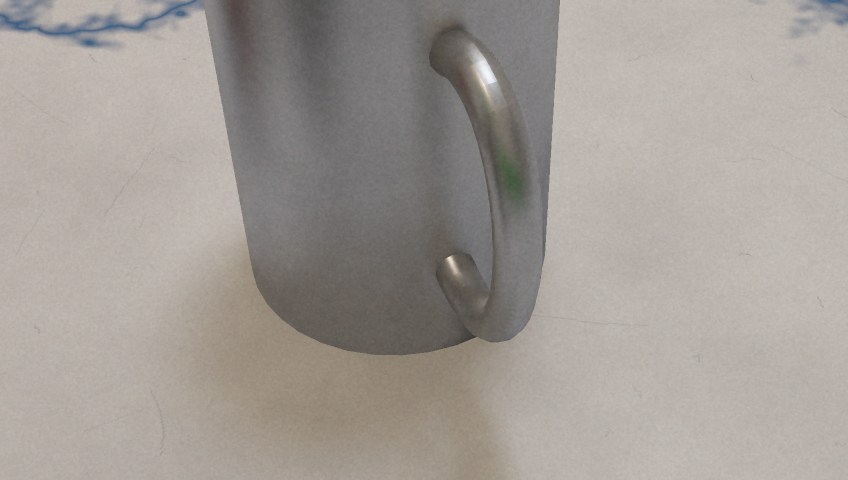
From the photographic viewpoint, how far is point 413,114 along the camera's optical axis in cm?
23.9

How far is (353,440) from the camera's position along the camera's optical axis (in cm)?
27.0

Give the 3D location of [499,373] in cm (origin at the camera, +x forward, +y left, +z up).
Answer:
(28.4, -1.9, -3.3)

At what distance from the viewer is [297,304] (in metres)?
0.288

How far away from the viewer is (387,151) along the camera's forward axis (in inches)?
9.62

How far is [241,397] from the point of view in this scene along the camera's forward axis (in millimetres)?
280

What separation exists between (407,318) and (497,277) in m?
0.055

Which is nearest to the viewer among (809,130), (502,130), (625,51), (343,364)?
(502,130)

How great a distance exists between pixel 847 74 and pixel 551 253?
12.9 cm

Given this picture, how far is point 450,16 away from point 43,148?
178 mm

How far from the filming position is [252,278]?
31.0 cm

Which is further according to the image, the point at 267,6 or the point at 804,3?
the point at 804,3

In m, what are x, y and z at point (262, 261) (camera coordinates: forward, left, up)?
(0.291, 0.041, -0.005)

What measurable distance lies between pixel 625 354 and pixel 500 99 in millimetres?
98

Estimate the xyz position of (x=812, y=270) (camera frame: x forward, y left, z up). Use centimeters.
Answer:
(30.6, -10.3, -0.8)

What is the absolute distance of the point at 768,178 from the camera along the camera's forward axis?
334mm

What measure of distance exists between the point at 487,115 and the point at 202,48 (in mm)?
203

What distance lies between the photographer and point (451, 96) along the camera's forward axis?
238 mm

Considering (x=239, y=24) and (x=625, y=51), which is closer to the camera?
(x=239, y=24)

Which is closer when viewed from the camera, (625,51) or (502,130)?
(502,130)

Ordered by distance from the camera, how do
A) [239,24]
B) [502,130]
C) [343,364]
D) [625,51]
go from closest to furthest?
[502,130]
[239,24]
[343,364]
[625,51]

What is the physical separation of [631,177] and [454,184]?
98 mm

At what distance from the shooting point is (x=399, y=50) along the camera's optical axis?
0.746 ft
